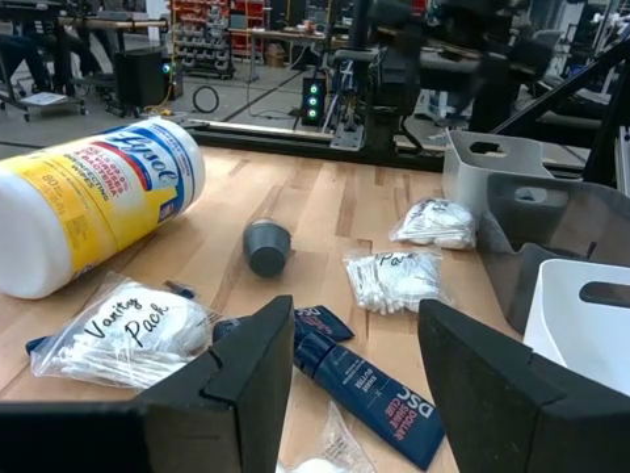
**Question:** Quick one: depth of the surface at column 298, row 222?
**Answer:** 49.5 centimeters

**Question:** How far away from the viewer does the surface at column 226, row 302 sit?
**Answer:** 36.6 centimeters

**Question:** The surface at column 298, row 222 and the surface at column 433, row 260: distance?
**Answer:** 16.6 centimeters

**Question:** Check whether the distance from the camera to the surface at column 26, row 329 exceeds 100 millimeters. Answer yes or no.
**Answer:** Yes

